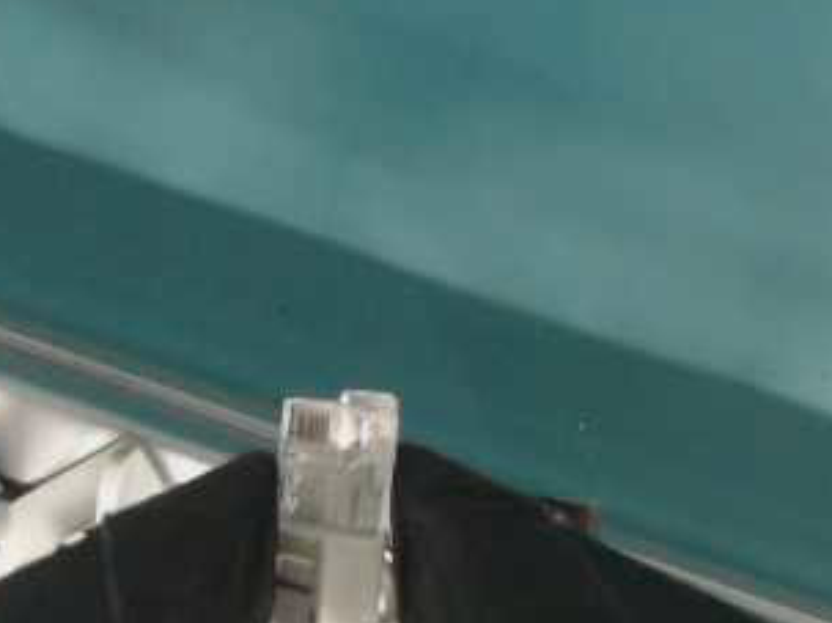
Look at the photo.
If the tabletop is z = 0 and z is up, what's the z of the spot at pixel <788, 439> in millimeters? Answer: It's 0 millimeters up.
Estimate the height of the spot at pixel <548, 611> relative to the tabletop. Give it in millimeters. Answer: Its height is 132 millimeters.
